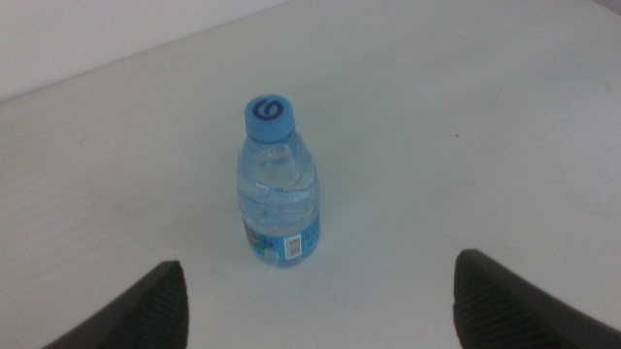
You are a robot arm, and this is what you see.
Prompt: How far away from the viewer does pixel column 331, row 305 sit? Roughly is fine. Use a full sentence.
Response: Pixel column 331, row 305 has a depth from the camera of 366 mm.

Prompt: Work out how far pixel column 522, row 217 is from pixel column 331, row 305. Roughly is fine. Use a full sentence.
Response: As the crow flies, pixel column 522, row 217 to pixel column 331, row 305 is 199 mm.

Prompt: I need to know: is pixel column 393, row 305 nearer the camera than pixel column 117, row 141 is? True or false?
Response: True

Prompt: Give the depth of pixel column 250, row 223 relative to the camera. Roughly is fine. Use a full sentence.
Response: The z-distance from the camera to pixel column 250, row 223 is 335 mm.

Prompt: Judging from the image, how far is pixel column 117, row 141 from pixel column 393, row 305? Roughly is fine. Use a full sentence.
Response: A string stretched from pixel column 117, row 141 to pixel column 393, row 305 would measure 353 mm.

Prompt: depth from camera for pixel column 425, row 181
Roughly is fine. Use a full sentence.
Response: Pixel column 425, row 181 has a depth from the camera of 447 mm.

Prompt: Give the depth of pixel column 388, row 54 relative to the camera. Roughly is fine. Use a full sentence.
Response: The camera's distance to pixel column 388, row 54 comes out to 600 mm.

Prompt: How far back from the lens is pixel column 522, row 217? Roughly is fine. Use a full sentence.
Response: The range from the camera to pixel column 522, row 217 is 413 mm.

